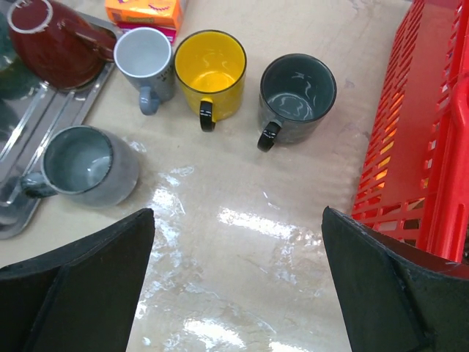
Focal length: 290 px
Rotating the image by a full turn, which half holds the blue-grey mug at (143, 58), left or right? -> Left.
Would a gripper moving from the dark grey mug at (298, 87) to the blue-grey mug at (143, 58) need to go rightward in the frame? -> No.
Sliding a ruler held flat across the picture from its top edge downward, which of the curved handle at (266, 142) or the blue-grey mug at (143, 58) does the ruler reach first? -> The blue-grey mug.
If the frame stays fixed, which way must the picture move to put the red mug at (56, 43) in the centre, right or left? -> Right.
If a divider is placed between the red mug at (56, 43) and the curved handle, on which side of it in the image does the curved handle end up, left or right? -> Right.
